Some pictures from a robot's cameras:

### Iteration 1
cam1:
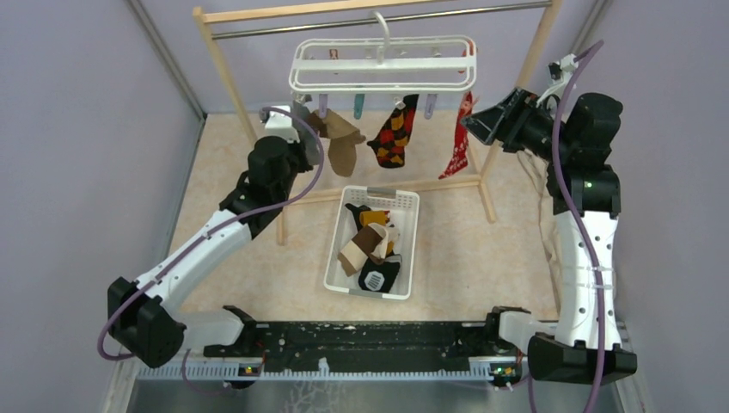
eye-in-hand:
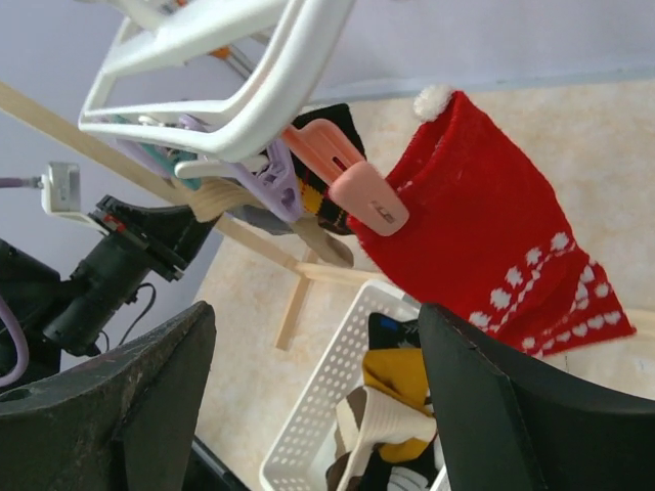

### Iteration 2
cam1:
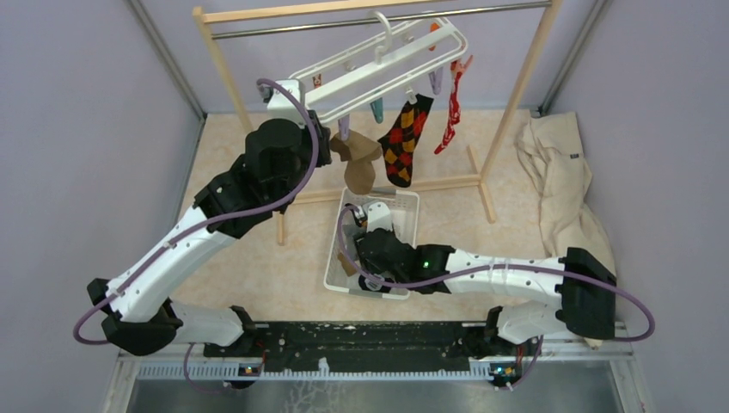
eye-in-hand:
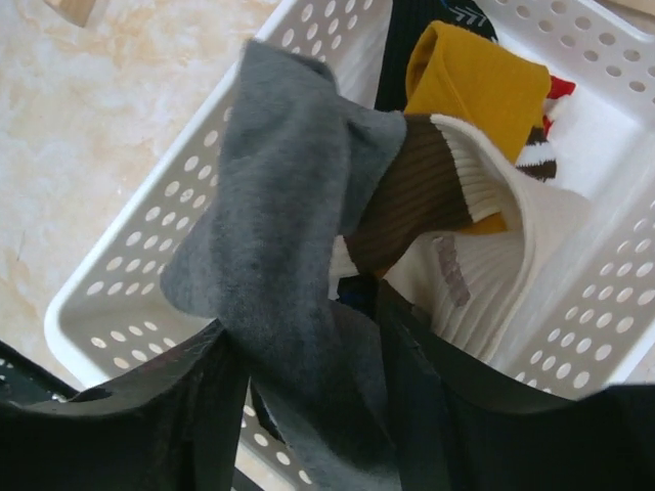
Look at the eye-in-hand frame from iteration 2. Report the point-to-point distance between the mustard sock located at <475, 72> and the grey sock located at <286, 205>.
roughly 0.115 m
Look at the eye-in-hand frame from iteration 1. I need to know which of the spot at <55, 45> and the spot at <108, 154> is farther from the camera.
the spot at <55, 45>
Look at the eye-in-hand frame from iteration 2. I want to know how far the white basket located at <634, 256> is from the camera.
roughly 0.214 m
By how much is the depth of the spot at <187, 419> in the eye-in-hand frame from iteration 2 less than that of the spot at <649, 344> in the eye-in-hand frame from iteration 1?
0.354 m
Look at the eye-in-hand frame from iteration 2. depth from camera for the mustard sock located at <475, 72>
roughly 0.189 m
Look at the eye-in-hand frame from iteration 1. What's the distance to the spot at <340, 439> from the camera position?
roughly 0.583 m
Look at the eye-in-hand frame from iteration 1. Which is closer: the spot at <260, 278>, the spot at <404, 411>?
the spot at <404, 411>
